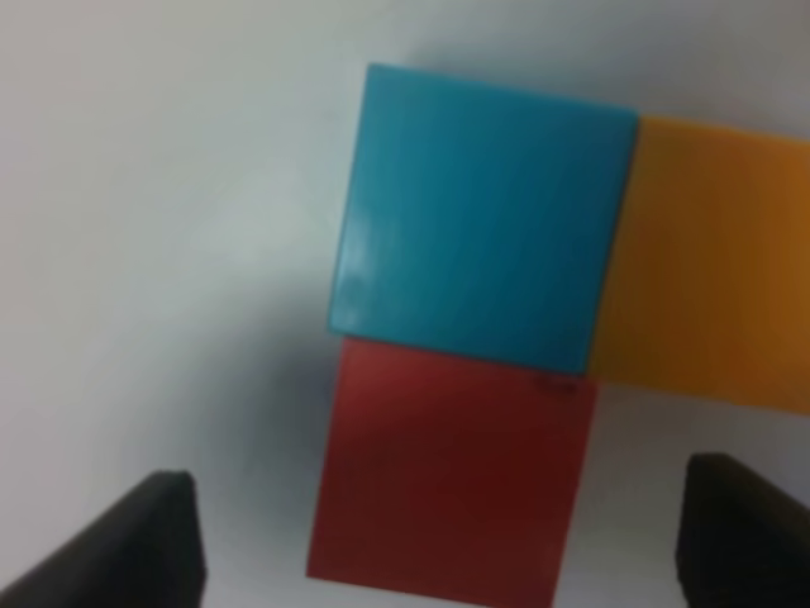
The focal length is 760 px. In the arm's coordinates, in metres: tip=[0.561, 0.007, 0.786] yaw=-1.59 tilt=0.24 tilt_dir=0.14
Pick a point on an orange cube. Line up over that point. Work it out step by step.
Orange cube: pixel (722, 266)
Going straight down, the gripper lands at: (432, 498)
Gap right in the picture ≈ 0.045 m
Gap up in the picture ≈ 0.037 m
Picture right, in the arm's axes = (cos(yaw), sin(yaw)) = (cos(-1.59), sin(-1.59)) = (-0.019, -1.000)
Picture up, in the arm's axes = (-sin(yaw), cos(yaw)) = (1.000, -0.019)
Move = gap right × picture right + gap up × picture up = 0.045 × (-0.019, -1.000) + 0.037 × (1.000, -0.019) = (0.036, -0.046) m
New position = tip + move = (0.561, 0.007) + (0.036, -0.046) = (0.597, -0.039) m
Distance to move = √(0.036² + (-0.046)²) = 0.058 m
Lined up before moving (within 0.02 m)? 0.058 ≥ 0.02, so no
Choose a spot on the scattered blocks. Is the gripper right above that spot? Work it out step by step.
Scattered blocks: pixel (487, 369)
Going straight down, the gripper lands at: (432, 498)
Gap right in the picture ≈ 0.009 m
Gap up in the picture ≈ 0.021 m
Picture right, in the arm's axes = (cos(yaw), sin(yaw)) = (cos(-1.59), sin(-1.59)) = (-0.019, -1.000)
Picture up, in the arm's axes = (-sin(yaw), cos(yaw)) = (1.000, -0.019)
Move = gap right × picture right + gap up × picture up = 0.009 × (-0.019, -1.000) + 0.021 × (1.000, -0.019) = (0.021, -0.009) m
New position = tip + move = (0.561, 0.007) + (0.021, -0.009) = (0.582, -0.002) m
Distance to move = √(0.021² + (-0.009)²) = 0.023 m
Lined up (within 0.02 m)? 0.023 ≥ 0.02, so no
